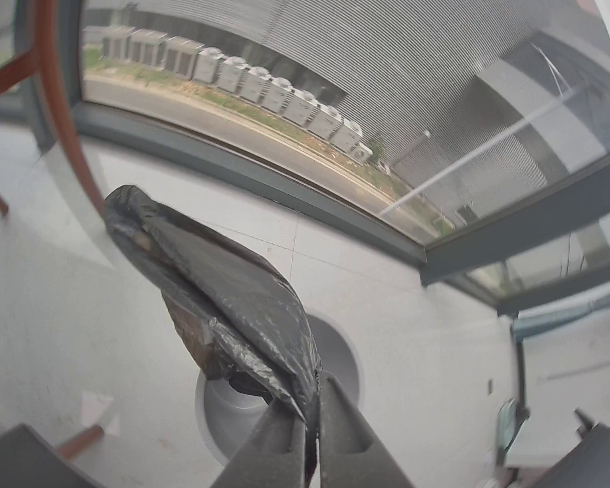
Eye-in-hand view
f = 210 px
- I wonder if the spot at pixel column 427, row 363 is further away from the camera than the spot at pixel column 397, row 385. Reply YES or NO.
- YES
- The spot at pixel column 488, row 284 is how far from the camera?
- approx. 128.1 cm
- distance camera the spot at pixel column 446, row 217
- approx. 72.1 cm
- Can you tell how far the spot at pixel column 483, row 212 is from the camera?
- approx. 65.4 cm
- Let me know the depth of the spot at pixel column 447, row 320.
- approx. 91.2 cm
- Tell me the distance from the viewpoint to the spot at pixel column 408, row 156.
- approx. 55.2 cm
